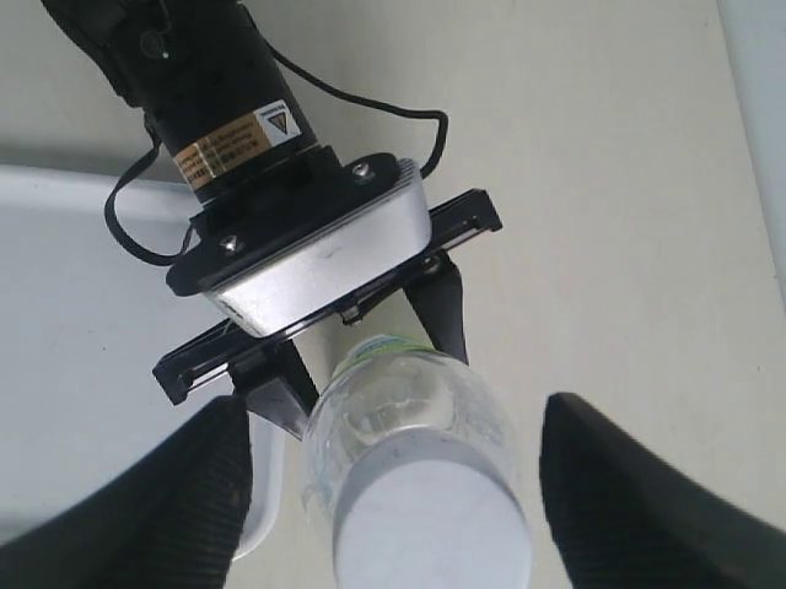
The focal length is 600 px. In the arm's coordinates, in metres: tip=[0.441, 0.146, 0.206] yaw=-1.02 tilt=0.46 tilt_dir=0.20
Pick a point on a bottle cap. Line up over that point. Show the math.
Bottle cap: at (430, 529)
Spot straight below the gripper: (396, 436)
Gap right in the image ~ 0.004 m
Gap up in the image ~ -0.016 m
Image right, in the arm's axes = (cos(yaw), sin(yaw)) = (cos(-1.02), sin(-1.02)) = (0.523, -0.852)
Image up, in the arm's axes = (-sin(yaw), cos(yaw)) = (0.852, 0.523)
Move = gap right * image right + gap up * image up = 0.004 * (0.523, -0.852) + (-0.016) * (0.852, 0.523) = (-0.012, -0.012) m
Target = tip + move = (0.441, 0.146) + (-0.012, -0.012) = (0.429, 0.134) m
Distance to move = sqrt((-0.012)**2 + (-0.012)**2) = 0.017 m
Lined up already (within 0.02 m)? 0.017 < 0.02, so yes
